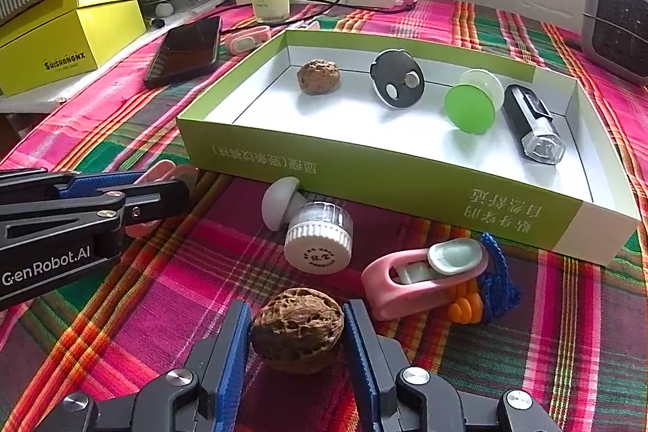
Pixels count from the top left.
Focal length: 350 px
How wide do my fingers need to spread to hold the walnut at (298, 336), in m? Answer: About 0.029 m.
